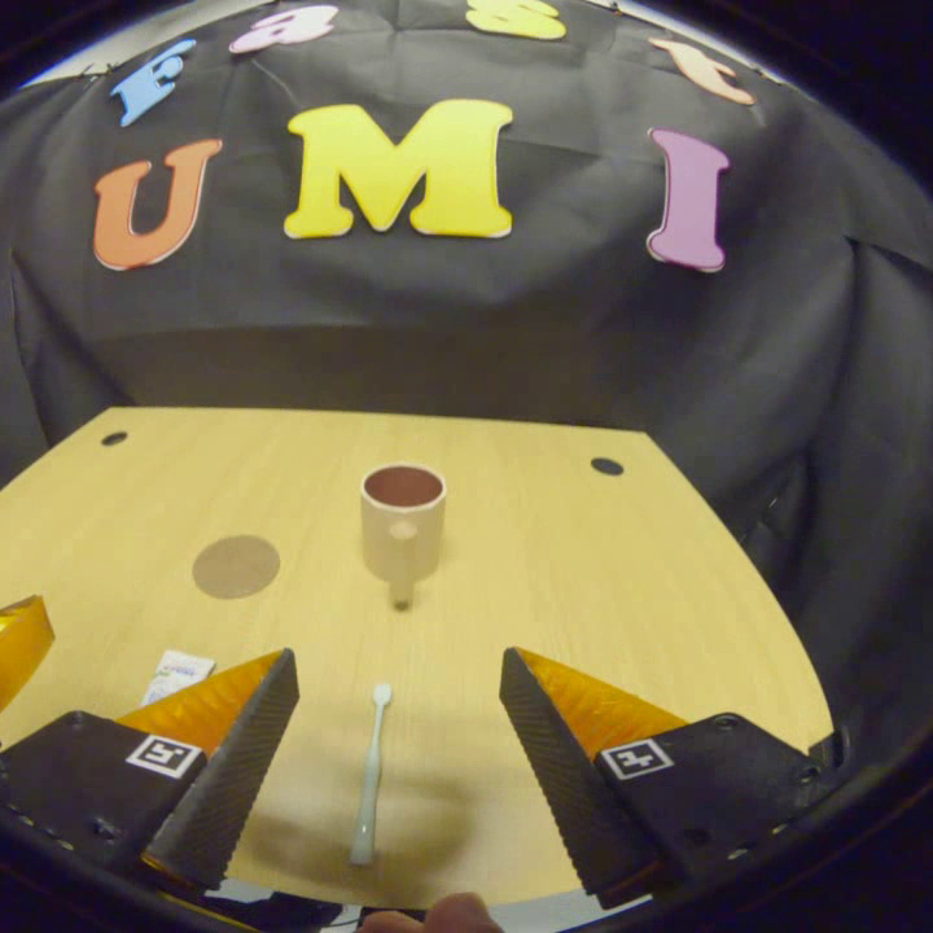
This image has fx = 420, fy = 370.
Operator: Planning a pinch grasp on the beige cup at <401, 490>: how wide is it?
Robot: It's about 6.9cm across.
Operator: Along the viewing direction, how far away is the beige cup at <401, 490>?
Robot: Estimated at 41.4cm.
